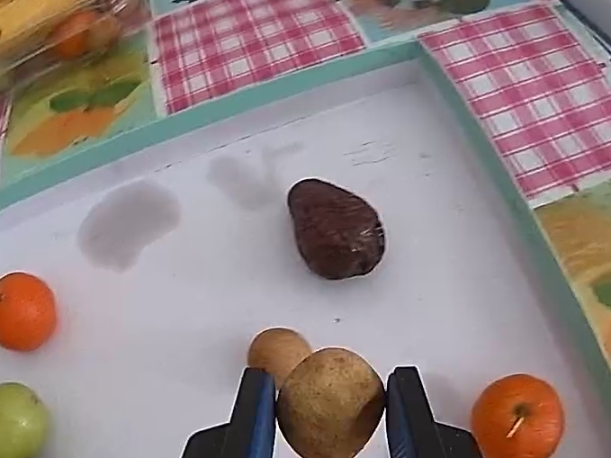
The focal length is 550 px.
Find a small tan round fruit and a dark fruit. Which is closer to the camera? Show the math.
Small tan round fruit: at (334, 397), depth ≈ 10.9 cm
Dark fruit: at (338, 230), depth ≈ 22.1 cm
Comparison: 10.9 < 22.1
Closer to the camera: small tan round fruit
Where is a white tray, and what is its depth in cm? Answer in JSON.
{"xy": [139, 364], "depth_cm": 23.7}
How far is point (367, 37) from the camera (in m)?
0.31
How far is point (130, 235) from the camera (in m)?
0.27
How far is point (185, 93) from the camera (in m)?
0.31
